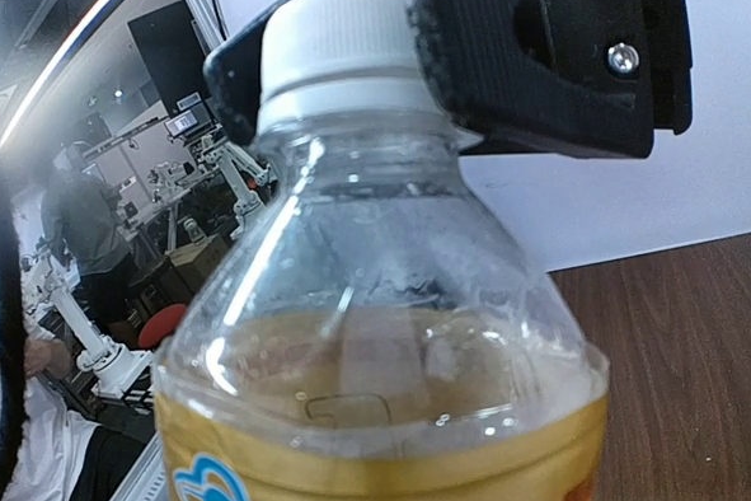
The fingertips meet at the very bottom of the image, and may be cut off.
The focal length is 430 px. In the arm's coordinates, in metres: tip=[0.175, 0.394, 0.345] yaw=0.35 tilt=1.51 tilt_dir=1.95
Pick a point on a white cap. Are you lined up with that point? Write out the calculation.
White cap: pixel (338, 52)
Going straight down, the gripper lands: below the image
Error right in the image ≈ 0.030 m
Error up in the image ≈ 0.008 m
Image right, in the arm's axes = (cos(yaw), sin(yaw)) = (cos(0.35), sin(0.35)) = (0.939, 0.343)
Image up, in the arm's axes = (-sin(yaw), cos(yaw)) = (-0.343, 0.939)
Move = error right * image right + error up * image up = 0.030 * (0.939, 0.343) + 0.008 * (-0.343, 0.939) = (0.025, 0.018) m
Goal = tip + move = (0.175, 0.394) + (0.025, 0.018) = (0.200, 0.412) m
Distance to move = sqrt(0.025^2 + 0.018^2) = 0.031 m
Lined up (within 0.02 m)? 0.031 >= 0.02, so no
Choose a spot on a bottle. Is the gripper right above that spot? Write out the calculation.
Bottle: pixel (381, 389)
Going straight down, the gripper lands: below the image
Error right in the image ≈ 0.021 m
Error up in the image ≈ -0.018 m (measured parallel to the ground, though from here the point appears above the landing spot)
Image right, in the arm's axes = (cos(yaw), sin(yaw)) = (cos(0.35), sin(0.35)) = (0.939, 0.343)
Image up, in the arm's axes = (-sin(yaw), cos(yaw)) = (-0.343, 0.939)
Move = error right * image right + error up * image up = 0.021 * (0.939, 0.343) + (-0.018) * (-0.343, 0.939) = (0.026, -0.010) m
Goal = tip + move = (0.175, 0.394) + (0.026, -0.010) = (0.201, 0.384) m
Distance to move = sqrt(0.026^2 + (-0.010)^2) = 0.028 m
Lined up (within 0.02 m)? 0.028 >= 0.02, so no
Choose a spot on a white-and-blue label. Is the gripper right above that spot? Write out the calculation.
White-and-blue label: pixel (211, 485)
Going straight down, the gripper lands: below the image
Error right in the image ≈ -0.005 m
Error up in the image ≈ -0.026 m (measured parallel to the ground, though from here the point appears above the landing spot)
Image right, in the arm's axes = (cos(yaw), sin(yaw)) = (cos(0.35), sin(0.35)) = (0.939, 0.343)
Image up, in the arm's axes = (-sin(yaw), cos(yaw)) = (-0.343, 0.939)
Move = error right * image right + error up * image up = -0.005 * (0.939, 0.343) + (-0.026) * (-0.343, 0.939) = (0.004, -0.026) m
Goal = tip + move = (0.175, 0.394) + (0.004, -0.026) = (0.179, 0.368) m
Distance to move = sqrt(0.004^2 + (-0.026)^2) = 0.026 m
Lined up (within 0.02 m)? 0.026 >= 0.02, so no
